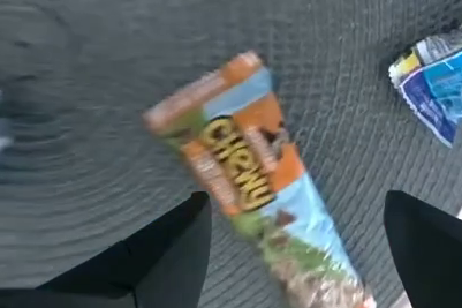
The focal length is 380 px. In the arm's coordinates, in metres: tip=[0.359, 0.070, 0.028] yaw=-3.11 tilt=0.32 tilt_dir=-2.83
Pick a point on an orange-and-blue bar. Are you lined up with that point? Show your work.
Orange-and-blue bar: pixel (256, 192)
Where the gripper would land: (283, 187)
Offset right in the picture ≈ -0.010 m
Offset up in the picture ≈ -0.001 m
Picture right, in the arm's axes = (cos(yaw), sin(yaw)) = (cos(-3.11), sin(-3.11)) = (-1.000, -0.032)
Picture up, in the arm's axes = (-sin(yaw), cos(yaw)) = (0.032, -1.000)
Move = offset right * picture right + offset up * picture up = -0.010 * (-1.000, -0.032) + (-0.001) * (0.032, -1.000) = (0.010, 0.001) m
Target = tip + move = (0.359, 0.070) + (0.010, 0.001) = (0.369, 0.071) m
Length of the move = sqrt(0.010^2 + 0.001^2) = 0.010 m
Lined up (within 0.02 m)? 0.010 < 0.02, so yes
